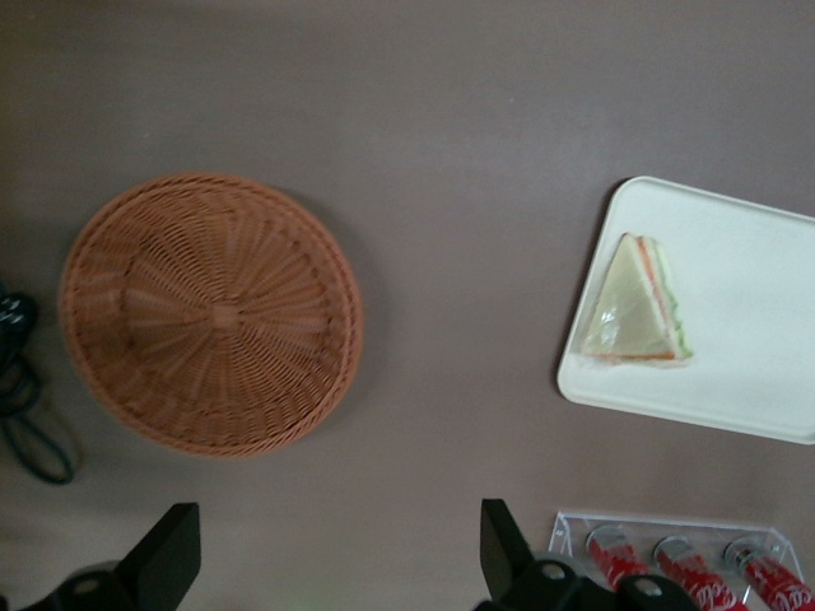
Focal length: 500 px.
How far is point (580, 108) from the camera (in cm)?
51.3
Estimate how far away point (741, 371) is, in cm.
59.8
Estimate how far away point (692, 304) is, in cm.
57.2
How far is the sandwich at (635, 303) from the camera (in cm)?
54.1
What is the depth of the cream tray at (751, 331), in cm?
59.4
